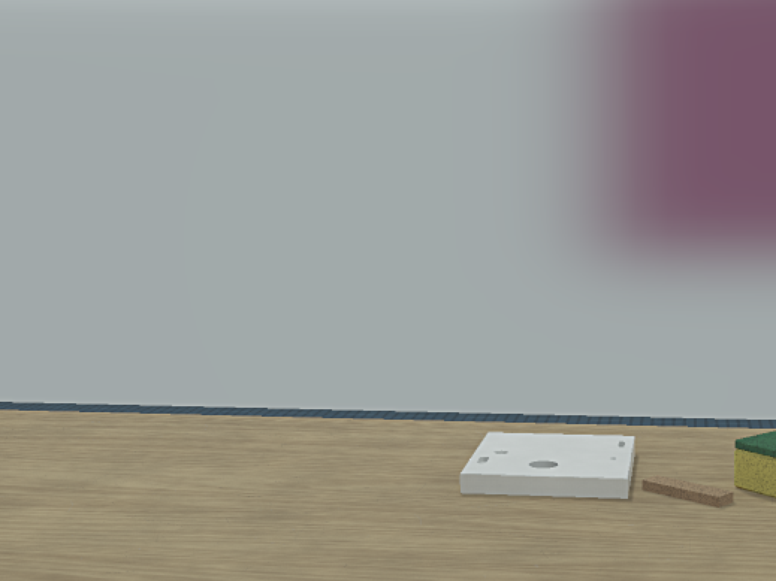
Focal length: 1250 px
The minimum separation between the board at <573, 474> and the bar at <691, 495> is 0.3 inches.
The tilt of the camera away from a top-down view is 83°.
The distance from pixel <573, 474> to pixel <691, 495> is 3.2 inches.
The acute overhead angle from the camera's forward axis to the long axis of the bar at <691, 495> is 41°.
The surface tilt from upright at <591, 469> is 90°.
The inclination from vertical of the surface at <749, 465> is 0°.
